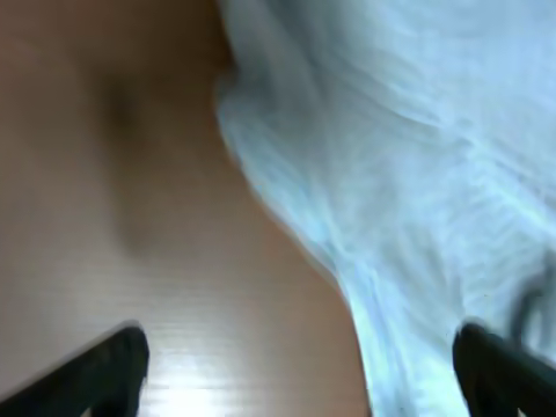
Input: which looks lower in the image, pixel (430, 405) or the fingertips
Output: Pixel (430, 405) is lower in the image.
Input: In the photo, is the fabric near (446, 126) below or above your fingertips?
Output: The fabric near (446, 126) appears above the fingertips in the photo.
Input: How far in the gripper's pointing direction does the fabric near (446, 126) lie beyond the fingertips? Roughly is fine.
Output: The along-axis distance from the fingertips to the fabric near (446, 126) works out to 14 cm.
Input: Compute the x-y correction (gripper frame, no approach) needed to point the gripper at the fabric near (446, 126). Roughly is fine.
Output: The sideways and vertical offset from the gripper's axis to the fabric near (446, 126) is 8 cm right and 2 cm up.
